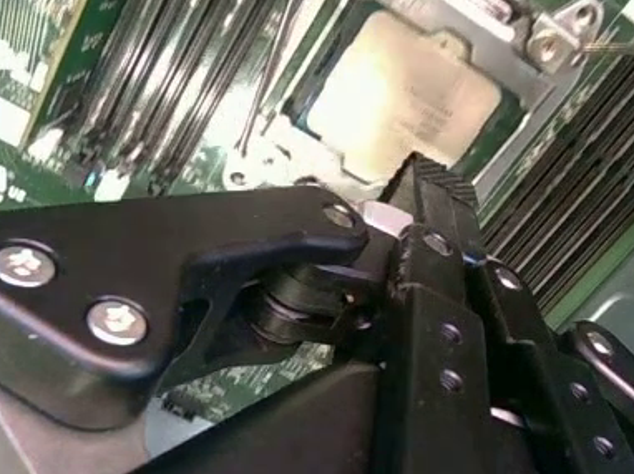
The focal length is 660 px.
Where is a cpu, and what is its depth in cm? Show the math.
Pixel: (404, 96)
Edges: (336, 64), (461, 157)
Span in the image = √((461 − 336)² + (157 − 64)²) = 156 px
Real span ≈ 4.4 cm
Distance from the camera = focal length × real span ÷ span in the image = 660 × 4.4 ÷ 156 = 18.6 cm
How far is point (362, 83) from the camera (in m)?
0.181
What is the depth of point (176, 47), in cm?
18.1
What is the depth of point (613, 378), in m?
0.115
